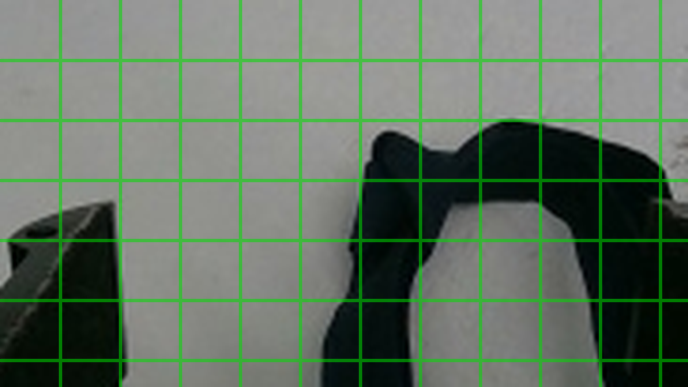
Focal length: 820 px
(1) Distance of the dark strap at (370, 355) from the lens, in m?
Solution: Roughly 0.143 metres
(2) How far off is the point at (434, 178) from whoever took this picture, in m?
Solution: Roughly 0.166 metres
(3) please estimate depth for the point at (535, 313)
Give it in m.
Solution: Roughly 0.166 metres
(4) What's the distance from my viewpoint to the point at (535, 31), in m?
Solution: Roughly 0.205 metres
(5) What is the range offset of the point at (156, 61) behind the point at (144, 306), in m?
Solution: Roughly 0.034 metres
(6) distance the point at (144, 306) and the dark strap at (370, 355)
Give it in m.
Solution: Roughly 0.050 metres
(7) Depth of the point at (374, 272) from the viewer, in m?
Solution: Roughly 0.158 metres
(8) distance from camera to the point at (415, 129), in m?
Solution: Roughly 0.188 metres
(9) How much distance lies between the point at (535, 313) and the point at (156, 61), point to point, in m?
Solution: Roughly 0.106 metres
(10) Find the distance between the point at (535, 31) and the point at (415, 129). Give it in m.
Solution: Roughly 0.043 metres
